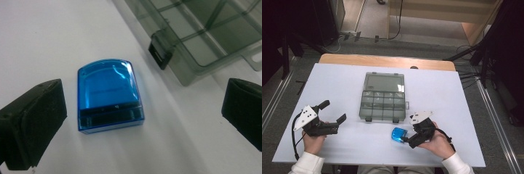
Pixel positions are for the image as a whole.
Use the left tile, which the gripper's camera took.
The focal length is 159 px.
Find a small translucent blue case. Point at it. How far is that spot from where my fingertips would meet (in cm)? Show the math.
Where the fingertips would meet: pixel (144, 99), depth ≈ 11.2 cm
Small translucent blue case: pixel (109, 96), depth ≈ 12.5 cm
Ahead = object depth − fingertip depth = 12.5 − 11.2 = 1.3 cm
Right of the fingertips ≈ -2.7 cm
Down from the fingertips ≈ -0.1 cm
Straight-line distance = √(ahead² + right² + down²) = √(1.3² + (-2.7)² + (-0.1)²) = 3.0 cm
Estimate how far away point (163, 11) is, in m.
0.18
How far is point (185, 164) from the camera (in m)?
0.12
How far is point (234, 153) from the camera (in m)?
0.13
